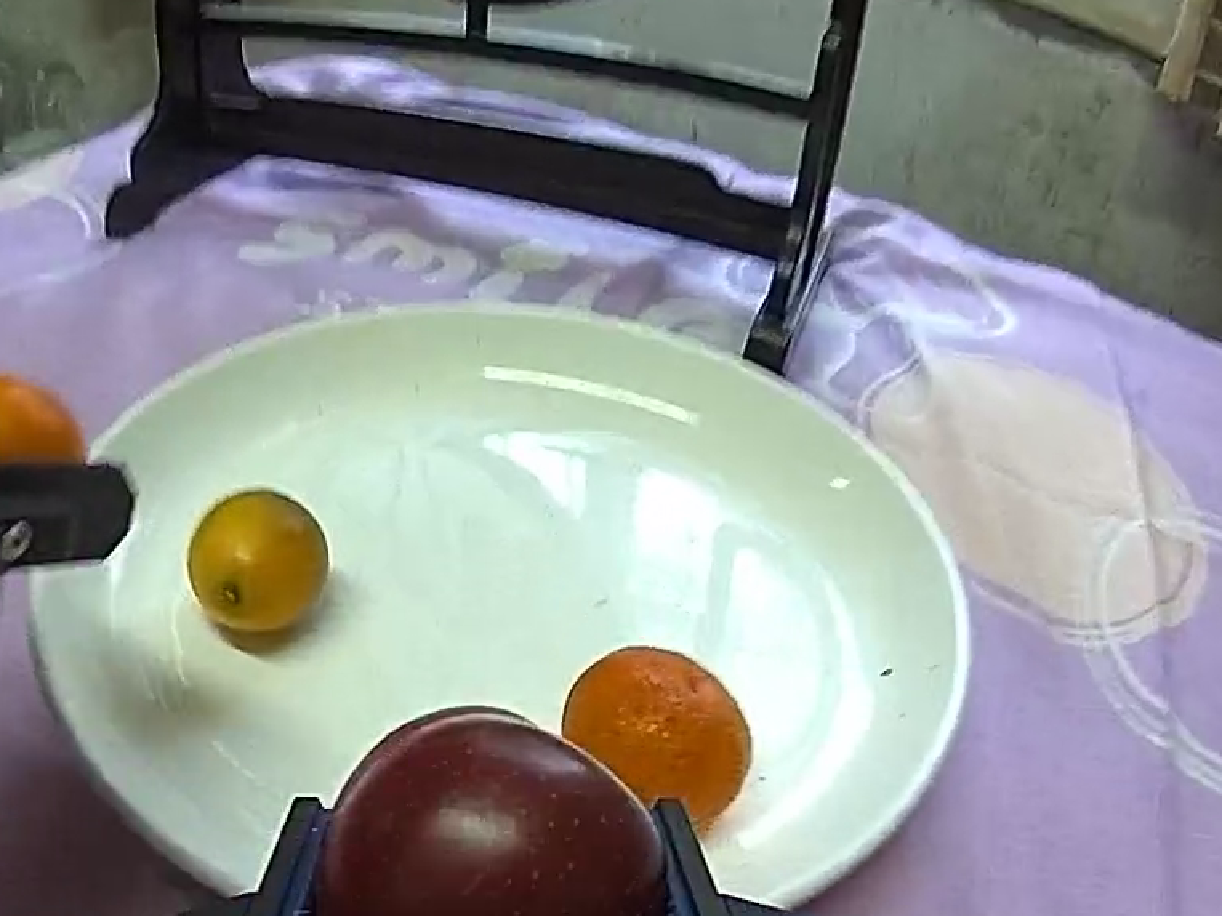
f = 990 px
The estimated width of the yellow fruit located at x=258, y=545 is 36 millimeters.
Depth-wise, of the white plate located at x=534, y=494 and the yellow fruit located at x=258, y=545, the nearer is the yellow fruit.
